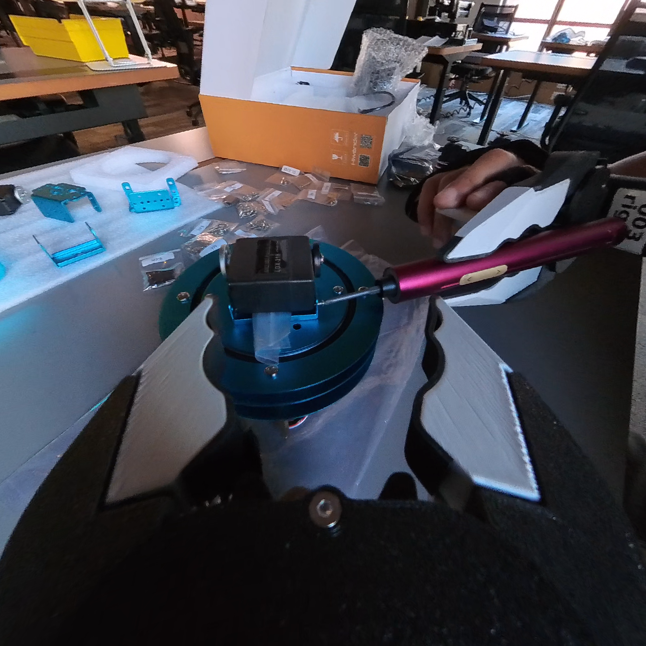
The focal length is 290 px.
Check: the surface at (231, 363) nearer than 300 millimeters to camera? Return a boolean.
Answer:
True
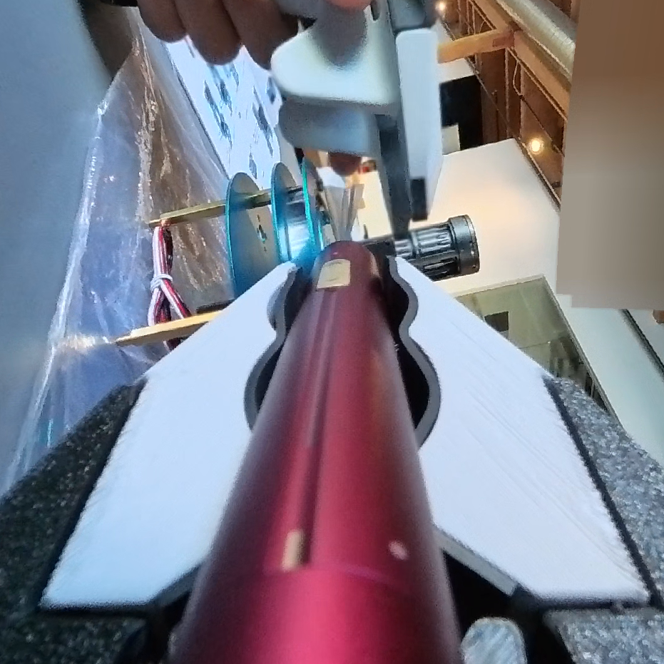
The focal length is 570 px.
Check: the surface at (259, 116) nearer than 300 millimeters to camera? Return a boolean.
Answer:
False
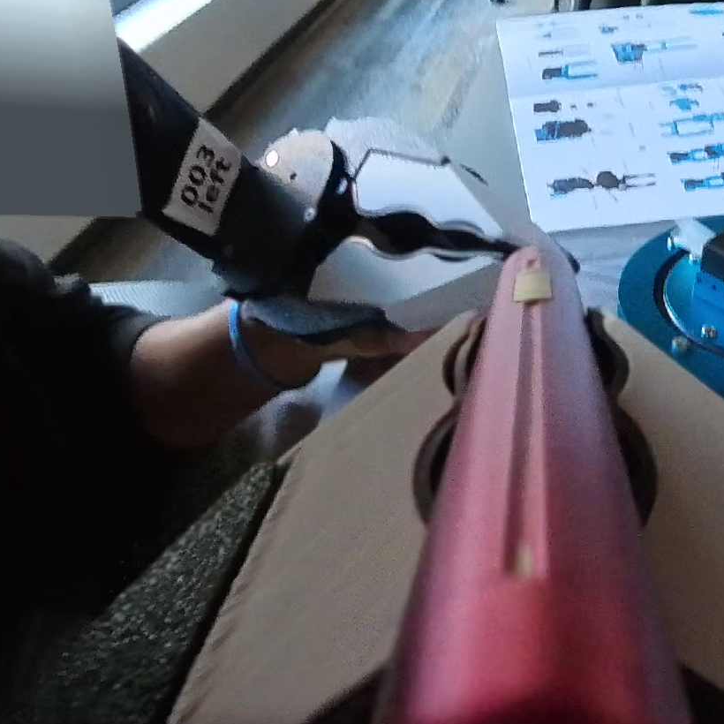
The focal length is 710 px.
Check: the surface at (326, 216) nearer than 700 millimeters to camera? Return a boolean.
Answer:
True
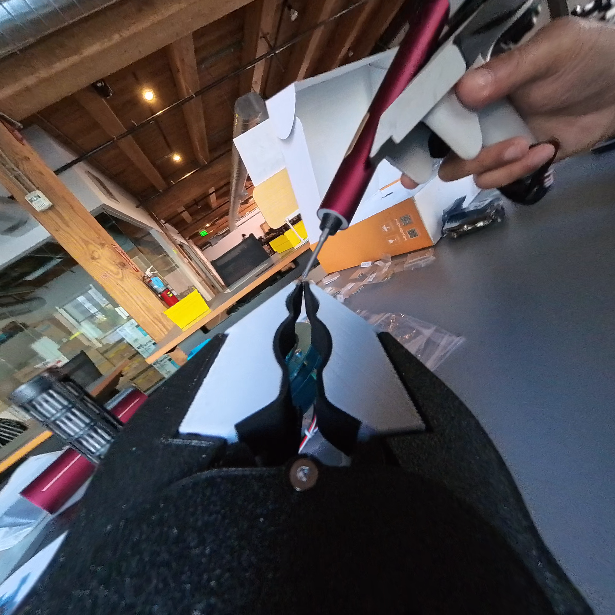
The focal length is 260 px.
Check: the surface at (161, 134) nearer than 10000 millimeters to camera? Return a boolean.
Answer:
True
